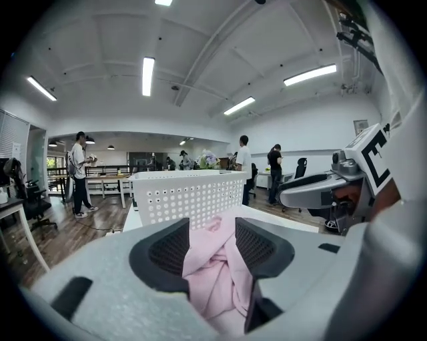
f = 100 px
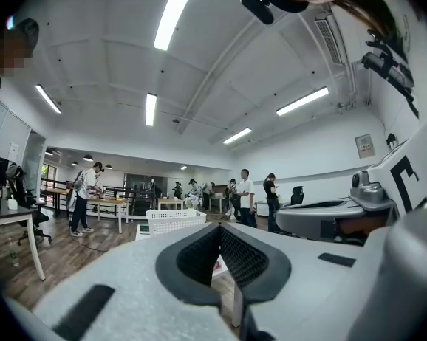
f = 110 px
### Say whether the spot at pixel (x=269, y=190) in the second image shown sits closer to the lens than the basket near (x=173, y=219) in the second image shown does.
no

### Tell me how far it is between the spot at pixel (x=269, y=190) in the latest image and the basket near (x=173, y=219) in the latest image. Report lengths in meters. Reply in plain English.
Looks like 2.39 m.

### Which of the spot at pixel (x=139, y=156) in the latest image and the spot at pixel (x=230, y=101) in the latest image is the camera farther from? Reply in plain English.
The spot at pixel (x=139, y=156) in the latest image, I'd say.

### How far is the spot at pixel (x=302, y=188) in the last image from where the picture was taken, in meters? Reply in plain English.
Approximately 1.90 m.

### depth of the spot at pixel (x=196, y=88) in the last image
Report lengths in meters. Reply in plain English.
2.49 m from the camera.

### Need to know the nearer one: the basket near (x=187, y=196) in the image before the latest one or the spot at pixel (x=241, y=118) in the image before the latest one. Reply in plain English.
The basket near (x=187, y=196) in the image before the latest one is closer.

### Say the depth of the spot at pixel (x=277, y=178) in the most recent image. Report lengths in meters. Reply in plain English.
Roughly 3.57 m from the viewpoint.

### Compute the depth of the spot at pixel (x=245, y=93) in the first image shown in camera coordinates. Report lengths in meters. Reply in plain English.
That's 2.80 m.

